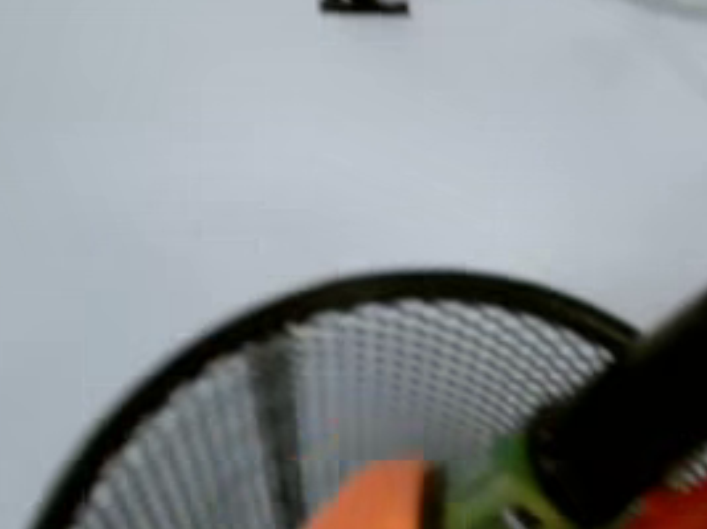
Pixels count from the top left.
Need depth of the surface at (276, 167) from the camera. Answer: 11.2 in
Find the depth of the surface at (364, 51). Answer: 12.5 in
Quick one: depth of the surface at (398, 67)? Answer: 12.3 in
